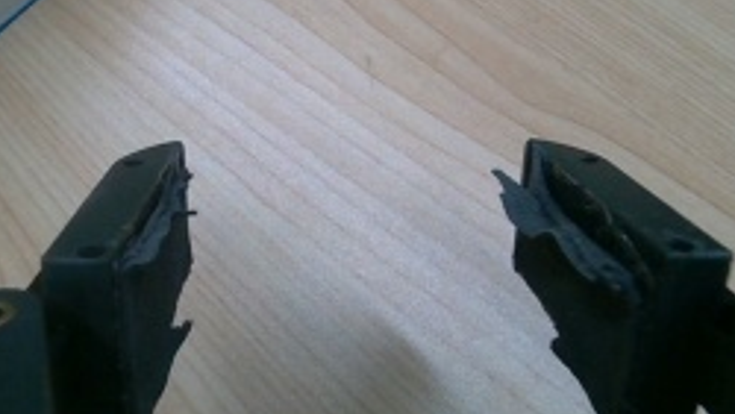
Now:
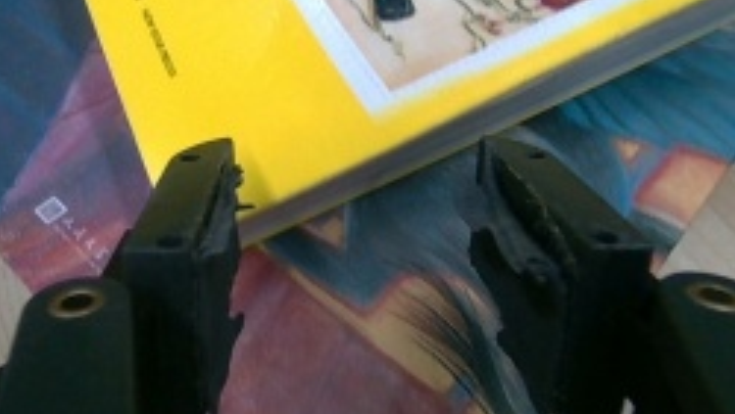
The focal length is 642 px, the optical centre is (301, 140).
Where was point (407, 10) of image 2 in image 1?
out of view
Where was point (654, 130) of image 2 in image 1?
out of view
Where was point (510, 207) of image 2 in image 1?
on the gripper
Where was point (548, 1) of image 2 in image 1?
out of view
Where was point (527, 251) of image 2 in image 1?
on the gripper
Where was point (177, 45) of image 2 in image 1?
out of view
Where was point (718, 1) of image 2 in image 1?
out of view
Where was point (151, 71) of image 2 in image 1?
out of view
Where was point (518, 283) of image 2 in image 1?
on the gripper
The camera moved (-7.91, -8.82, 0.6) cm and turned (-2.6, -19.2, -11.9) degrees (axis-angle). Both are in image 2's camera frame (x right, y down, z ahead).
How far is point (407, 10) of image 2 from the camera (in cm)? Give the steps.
In image 1: out of view, so can't triangulate
Estimated depth ≈ 11.2 cm
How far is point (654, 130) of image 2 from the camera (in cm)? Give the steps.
In image 1: out of view, so can't triangulate
Estimated depth ≈ 12.5 cm
